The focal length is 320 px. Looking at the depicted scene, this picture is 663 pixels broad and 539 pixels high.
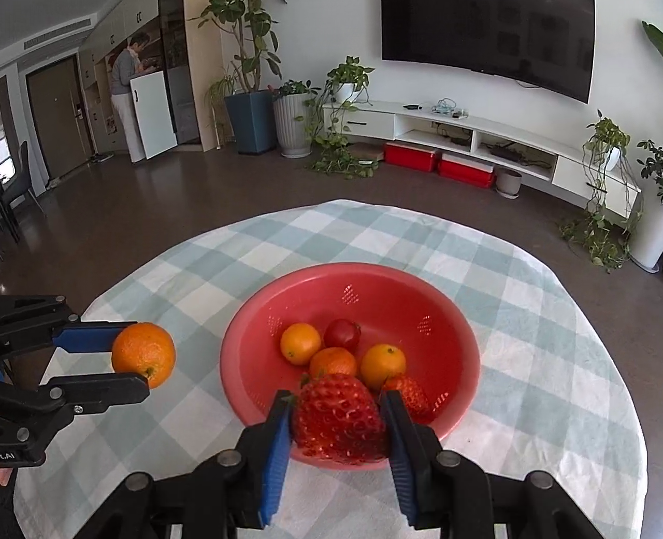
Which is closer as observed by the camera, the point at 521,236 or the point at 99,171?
the point at 521,236

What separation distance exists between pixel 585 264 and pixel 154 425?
1743 millimetres

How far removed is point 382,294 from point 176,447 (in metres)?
0.235

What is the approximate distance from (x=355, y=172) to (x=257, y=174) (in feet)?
2.225

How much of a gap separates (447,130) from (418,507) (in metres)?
2.249

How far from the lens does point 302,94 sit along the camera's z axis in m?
2.009

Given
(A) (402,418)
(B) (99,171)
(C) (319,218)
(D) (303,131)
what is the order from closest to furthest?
(A) (402,418) < (C) (319,218) < (D) (303,131) < (B) (99,171)

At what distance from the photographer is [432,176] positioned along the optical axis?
1942mm

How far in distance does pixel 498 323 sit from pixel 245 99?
245.9 cm

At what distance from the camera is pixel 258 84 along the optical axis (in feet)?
7.429

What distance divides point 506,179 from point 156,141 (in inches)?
125.74

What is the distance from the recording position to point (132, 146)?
274.0 cm

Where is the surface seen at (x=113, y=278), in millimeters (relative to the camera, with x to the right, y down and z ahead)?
(-1086, -1, 1316)

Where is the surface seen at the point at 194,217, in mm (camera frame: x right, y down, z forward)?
(-775, -314, 1683)

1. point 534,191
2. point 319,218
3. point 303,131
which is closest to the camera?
point 319,218

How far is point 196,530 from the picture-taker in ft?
0.147

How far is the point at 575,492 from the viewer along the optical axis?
0.153m

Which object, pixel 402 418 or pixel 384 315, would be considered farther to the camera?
pixel 384 315

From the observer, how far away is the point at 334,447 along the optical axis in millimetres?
92

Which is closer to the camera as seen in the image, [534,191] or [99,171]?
[534,191]

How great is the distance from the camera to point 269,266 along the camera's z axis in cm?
40.4

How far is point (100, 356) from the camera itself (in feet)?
0.951

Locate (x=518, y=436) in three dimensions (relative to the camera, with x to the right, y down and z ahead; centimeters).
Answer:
(15.9, 13.4, 20.6)
